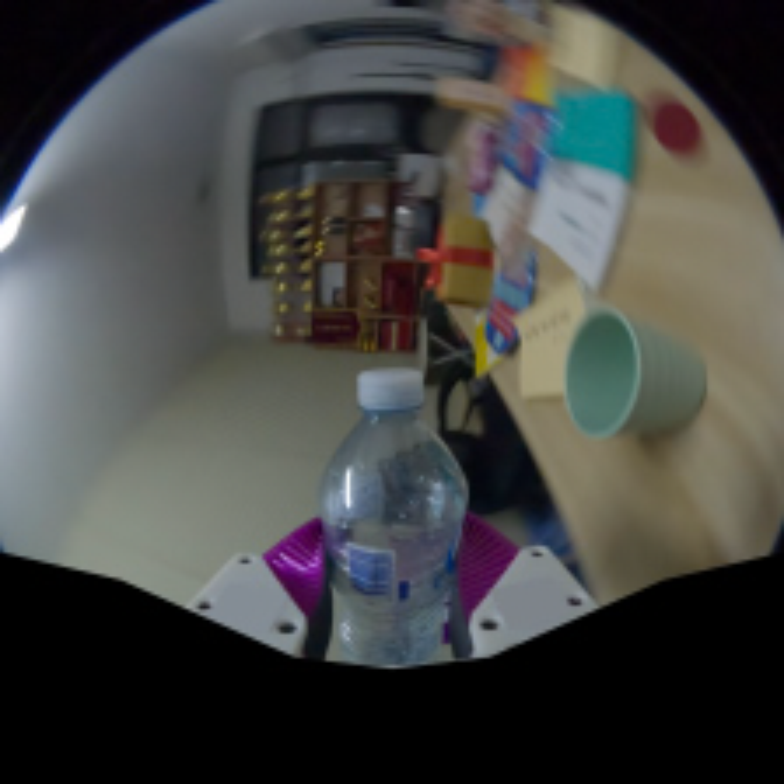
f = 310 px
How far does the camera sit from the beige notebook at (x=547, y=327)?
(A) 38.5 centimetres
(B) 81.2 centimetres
A
